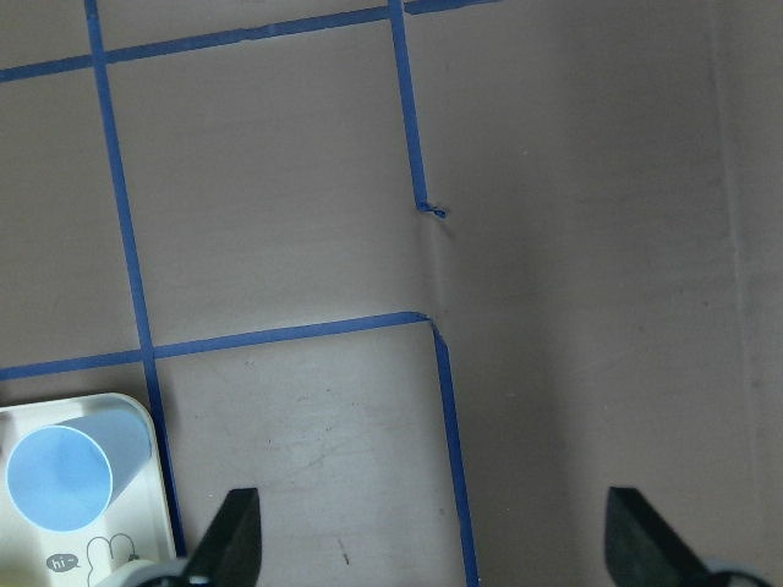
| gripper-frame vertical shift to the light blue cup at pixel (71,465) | down 11 centimeters |
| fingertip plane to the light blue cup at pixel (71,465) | 27 centimeters |
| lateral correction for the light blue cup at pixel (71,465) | left |
